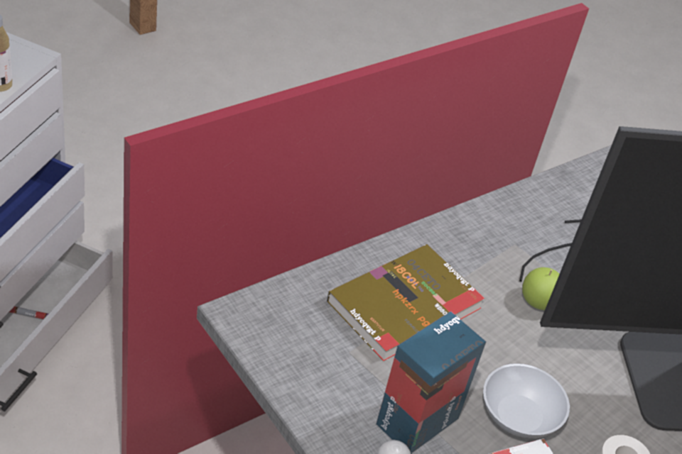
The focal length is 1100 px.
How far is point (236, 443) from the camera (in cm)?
217.1
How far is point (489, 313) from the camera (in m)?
1.59
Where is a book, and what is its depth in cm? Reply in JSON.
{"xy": [403, 299], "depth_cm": 155.8}
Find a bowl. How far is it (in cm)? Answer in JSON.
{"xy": [526, 401], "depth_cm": 148.1}
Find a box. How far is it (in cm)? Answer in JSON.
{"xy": [430, 381], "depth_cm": 129.3}
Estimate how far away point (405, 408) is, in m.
1.36
